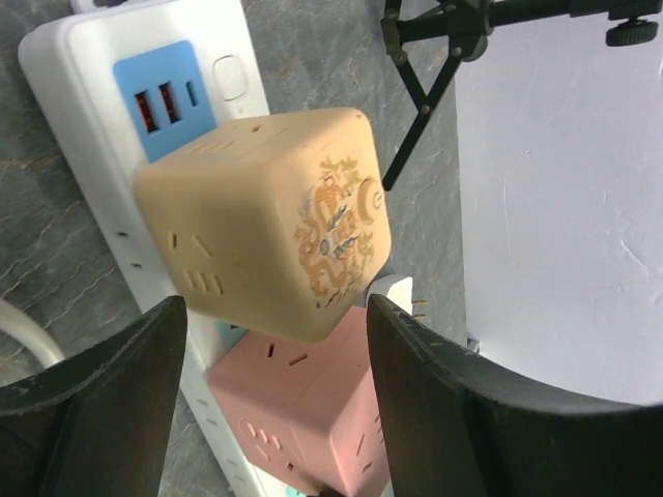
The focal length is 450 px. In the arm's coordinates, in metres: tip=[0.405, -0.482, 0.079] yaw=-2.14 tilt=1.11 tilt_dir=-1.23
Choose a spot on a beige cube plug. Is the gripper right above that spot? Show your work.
Beige cube plug: pixel (262, 204)
Going straight down, the gripper lands at: (274, 305)
Error right in the picture: about -0.032 m
Error up in the picture: about 0.034 m
Picture right, in the arm's axes = (cos(yaw), sin(yaw)) = (cos(-2.14), sin(-2.14)) = (-0.539, -0.842)
Picture up, in the arm's axes = (-sin(yaw), cos(yaw)) = (0.842, -0.539)
Move = error right * picture right + error up * picture up = -0.032 * (-0.539, -0.842) + 0.034 * (0.842, -0.539) = (0.046, 0.009) m
Target = tip + move = (0.405, -0.482) + (0.046, 0.009) = (0.451, -0.473) m
Length of the move = sqrt(0.046^2 + 0.009^2) = 0.047 m
Lined up (within 0.02 m)? 0.047 >= 0.02, so no
